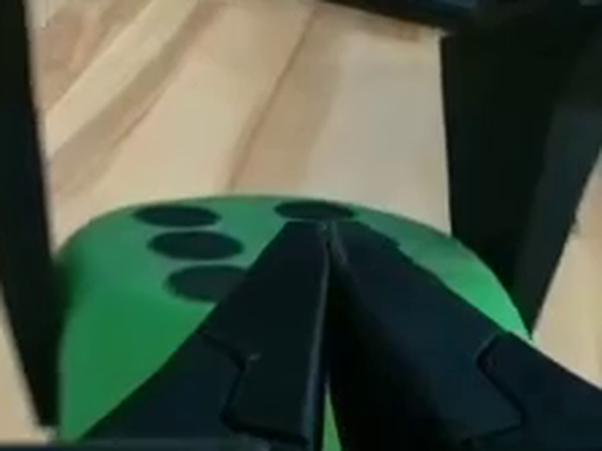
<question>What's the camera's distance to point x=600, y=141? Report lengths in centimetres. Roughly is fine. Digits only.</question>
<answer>16</answer>
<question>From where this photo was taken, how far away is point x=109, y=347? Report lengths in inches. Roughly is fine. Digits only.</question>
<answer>5</answer>
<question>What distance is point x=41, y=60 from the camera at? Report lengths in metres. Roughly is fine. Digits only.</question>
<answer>0.46</answer>
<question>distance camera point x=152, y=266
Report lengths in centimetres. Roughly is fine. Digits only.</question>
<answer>14</answer>
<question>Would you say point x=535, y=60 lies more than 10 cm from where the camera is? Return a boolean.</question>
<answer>True</answer>
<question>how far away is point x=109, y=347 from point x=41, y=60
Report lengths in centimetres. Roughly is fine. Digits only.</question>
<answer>36</answer>
